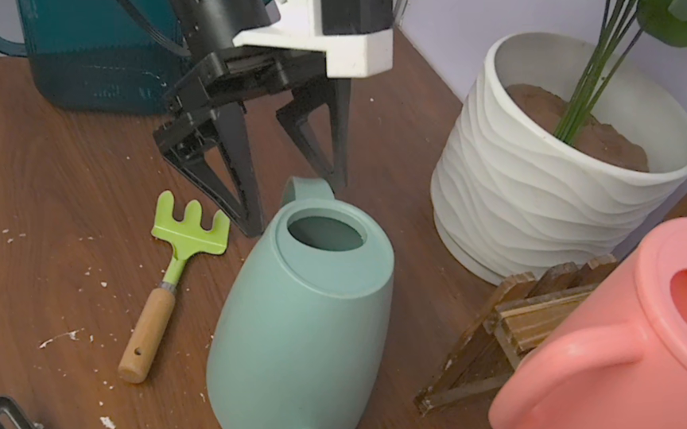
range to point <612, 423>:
10 inches.
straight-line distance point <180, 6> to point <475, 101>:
12 inches.
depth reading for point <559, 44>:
24 inches.
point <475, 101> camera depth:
21 inches.
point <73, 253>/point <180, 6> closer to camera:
Point <180, 6>.
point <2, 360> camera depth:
15 inches.
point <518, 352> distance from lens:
13 inches.
